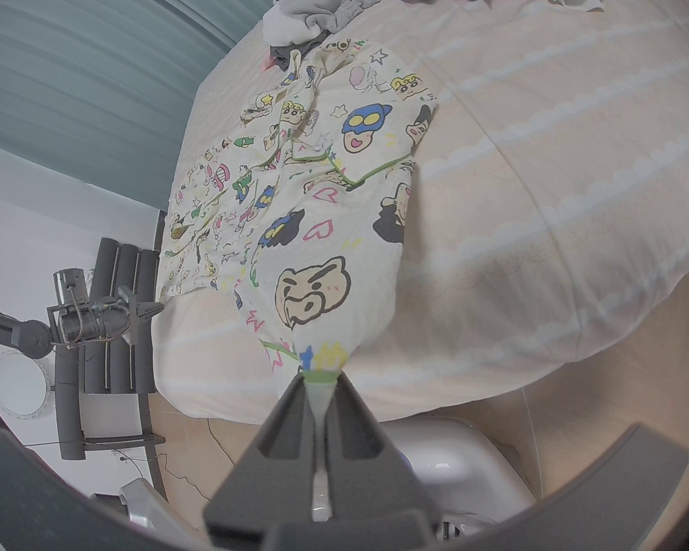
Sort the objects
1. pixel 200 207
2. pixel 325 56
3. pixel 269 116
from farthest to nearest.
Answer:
pixel 200 207
pixel 269 116
pixel 325 56

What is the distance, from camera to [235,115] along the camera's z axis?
16.44 inches

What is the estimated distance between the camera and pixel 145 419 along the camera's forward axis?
1281 millimetres

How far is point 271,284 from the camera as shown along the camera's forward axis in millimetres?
122

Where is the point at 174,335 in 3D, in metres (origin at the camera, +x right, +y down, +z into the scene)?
(-0.311, 0.120, 0.352)

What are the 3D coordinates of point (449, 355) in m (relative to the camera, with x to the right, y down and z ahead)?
(0.077, 0.059, 0.160)

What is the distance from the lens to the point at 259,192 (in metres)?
0.285

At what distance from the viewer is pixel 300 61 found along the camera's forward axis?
0.315m

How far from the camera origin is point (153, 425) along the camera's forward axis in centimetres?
128.1

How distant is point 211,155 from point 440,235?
1.592 ft

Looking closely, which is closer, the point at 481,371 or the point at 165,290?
the point at 481,371

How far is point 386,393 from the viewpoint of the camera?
18.0 centimetres

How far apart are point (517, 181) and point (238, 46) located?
1.242 meters

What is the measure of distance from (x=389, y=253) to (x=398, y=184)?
6.3 cm

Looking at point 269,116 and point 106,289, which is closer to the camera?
point 269,116

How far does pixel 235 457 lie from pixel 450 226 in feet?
3.940

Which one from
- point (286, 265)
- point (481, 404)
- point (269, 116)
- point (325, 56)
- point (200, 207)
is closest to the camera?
point (286, 265)

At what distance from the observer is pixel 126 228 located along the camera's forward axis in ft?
4.711

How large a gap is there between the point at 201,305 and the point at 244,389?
0.149 metres

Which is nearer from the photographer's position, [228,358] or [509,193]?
[509,193]

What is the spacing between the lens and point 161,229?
1.770m

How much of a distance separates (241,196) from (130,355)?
177.5cm

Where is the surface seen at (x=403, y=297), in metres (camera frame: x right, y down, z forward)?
(0.046, 0.017, 0.179)
